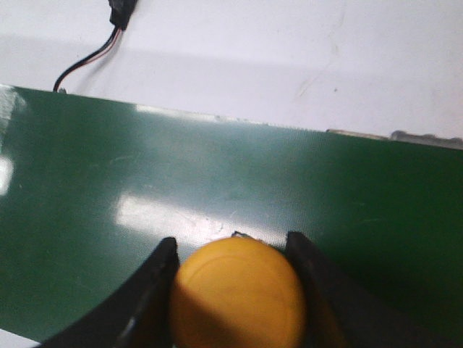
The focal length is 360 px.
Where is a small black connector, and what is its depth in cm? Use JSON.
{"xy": [123, 12], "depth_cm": 32.0}
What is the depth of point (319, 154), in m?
0.194
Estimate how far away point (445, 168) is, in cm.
18.1
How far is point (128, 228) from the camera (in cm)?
20.7
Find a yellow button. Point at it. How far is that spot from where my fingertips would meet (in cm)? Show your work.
Where the fingertips would meet: pixel (238, 263), depth ≈ 11.7 cm
Yellow button: pixel (236, 295), depth ≈ 8.9 cm
Forward = object depth - fingertip depth = 8.9 - 11.7 = -2.8 cm
Right of the fingertips ≈ -0.1 cm
Down from the fingertips ≈ 0.0 cm
Straight-line distance = √(forward² + right² + down²) = √((-2.8)² + (-0.1)² + 0.0²) = 2.8 cm
